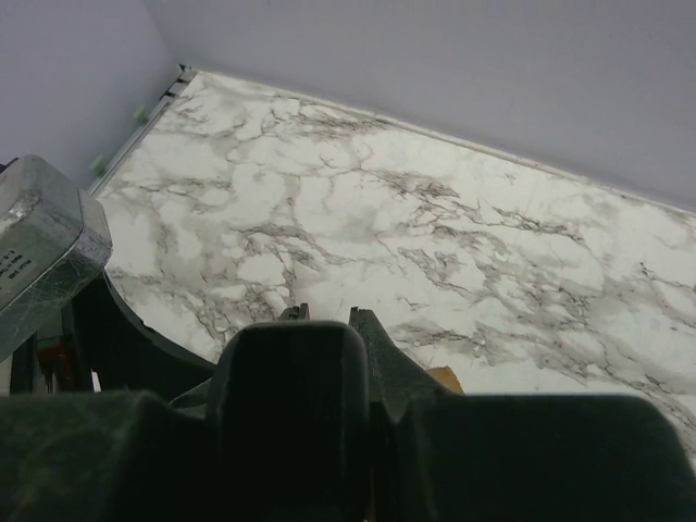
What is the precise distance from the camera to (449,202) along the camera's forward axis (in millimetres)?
506

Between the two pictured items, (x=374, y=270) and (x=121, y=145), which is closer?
(x=374, y=270)

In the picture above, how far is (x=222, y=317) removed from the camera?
47.2 centimetres

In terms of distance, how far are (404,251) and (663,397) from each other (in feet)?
0.937

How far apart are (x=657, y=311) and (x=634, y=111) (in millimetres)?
202

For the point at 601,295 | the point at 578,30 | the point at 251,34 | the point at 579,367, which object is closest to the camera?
the point at 578,30

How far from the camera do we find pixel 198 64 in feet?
2.176

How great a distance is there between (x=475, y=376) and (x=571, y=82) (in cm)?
30.8

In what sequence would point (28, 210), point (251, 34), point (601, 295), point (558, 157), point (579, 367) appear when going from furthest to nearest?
point (251, 34), point (558, 157), point (601, 295), point (579, 367), point (28, 210)

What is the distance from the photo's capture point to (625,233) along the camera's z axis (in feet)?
1.534

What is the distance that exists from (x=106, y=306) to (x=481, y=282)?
373 mm

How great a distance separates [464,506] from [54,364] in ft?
0.490

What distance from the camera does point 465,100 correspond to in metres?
0.500

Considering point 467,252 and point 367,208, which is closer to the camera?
point 467,252

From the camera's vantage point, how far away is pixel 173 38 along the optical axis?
63.5cm

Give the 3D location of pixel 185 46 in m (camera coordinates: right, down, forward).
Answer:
(-0.251, -0.329, 0.638)

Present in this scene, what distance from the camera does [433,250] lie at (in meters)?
0.481

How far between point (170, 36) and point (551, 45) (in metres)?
0.536

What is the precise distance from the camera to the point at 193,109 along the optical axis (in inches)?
24.22

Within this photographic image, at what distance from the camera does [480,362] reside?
0.424m

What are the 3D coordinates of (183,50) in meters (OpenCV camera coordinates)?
(-0.259, -0.329, 0.651)

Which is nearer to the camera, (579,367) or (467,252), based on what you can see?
(579,367)

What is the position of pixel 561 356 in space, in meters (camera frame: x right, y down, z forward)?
(0.208, 0.091, 0.419)
